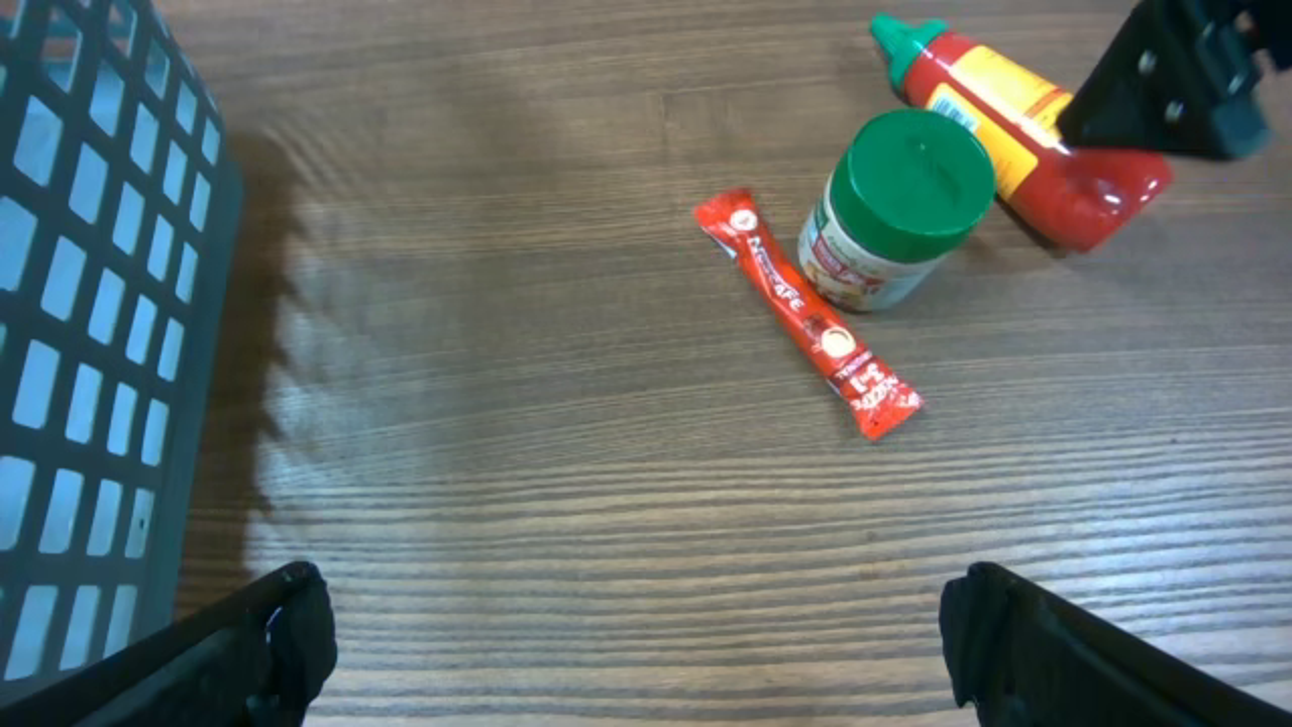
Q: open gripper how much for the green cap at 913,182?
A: 6.1 centimeters.
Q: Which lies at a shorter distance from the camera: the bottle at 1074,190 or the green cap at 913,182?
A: The green cap.
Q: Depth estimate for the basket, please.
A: 24.1 centimeters.
